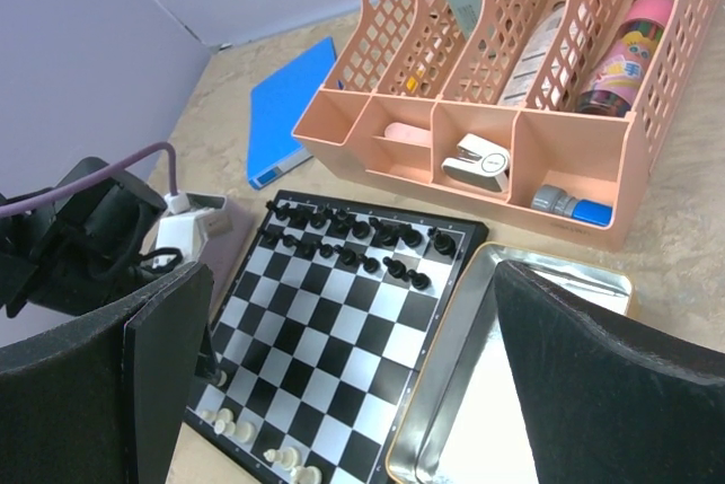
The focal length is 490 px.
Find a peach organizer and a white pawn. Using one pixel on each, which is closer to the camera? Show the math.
Peach organizer: at (418, 77), depth ≈ 56.6 cm
White pawn: at (285, 456), depth ≈ 42.5 cm
Depths: 42.5 < 56.6
Answer: white pawn
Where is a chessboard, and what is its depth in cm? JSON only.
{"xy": [328, 315], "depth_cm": 47.7}
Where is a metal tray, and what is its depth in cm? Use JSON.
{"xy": [461, 445], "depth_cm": 36.7}
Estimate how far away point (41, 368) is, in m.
0.071
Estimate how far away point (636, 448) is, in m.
0.074
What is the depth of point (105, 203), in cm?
36.6
